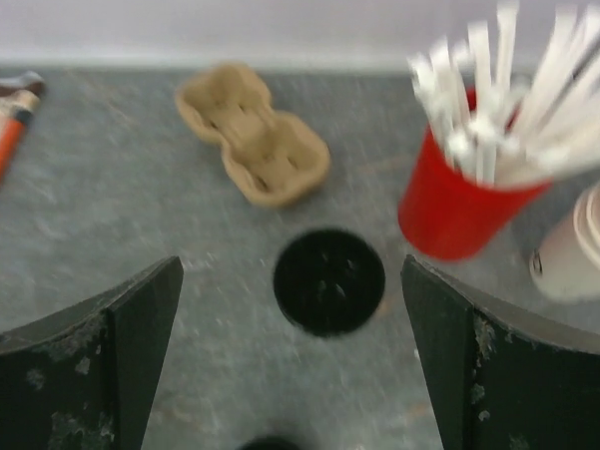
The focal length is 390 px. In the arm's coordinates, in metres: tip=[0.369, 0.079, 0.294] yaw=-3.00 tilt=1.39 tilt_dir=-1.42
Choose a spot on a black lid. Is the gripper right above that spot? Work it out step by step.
Black lid: pixel (328, 272)
Going straight down, the gripper lands at: (311, 369)
Gap right in the picture ≈ 0.020 m
Gap up in the picture ≈ 0.079 m
Picture right, in the arm's axes = (cos(yaw), sin(yaw)) = (cos(-3.00), sin(-3.00)) = (-0.990, -0.141)
Picture up, in the arm's axes = (-sin(yaw), cos(yaw)) = (0.141, -0.990)
Move = gap right * picture right + gap up * picture up = 0.020 * (-0.990, -0.141) + 0.079 * (0.141, -0.990) = (-0.009, -0.081) m
New position = tip + move = (0.369, 0.079) + (-0.009, -0.081) = (0.360, -0.002) m
Length of the move = sqrt((-0.009)^2 + (-0.081)^2) = 0.081 m
Lined up (within 0.02 m)? 0.081 >= 0.02, so no
